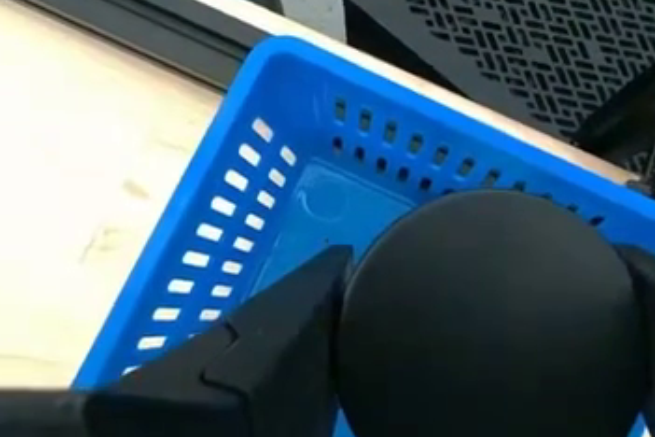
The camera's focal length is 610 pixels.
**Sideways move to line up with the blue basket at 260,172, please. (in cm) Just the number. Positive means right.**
-5.3

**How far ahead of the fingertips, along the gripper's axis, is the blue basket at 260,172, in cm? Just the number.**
5.2

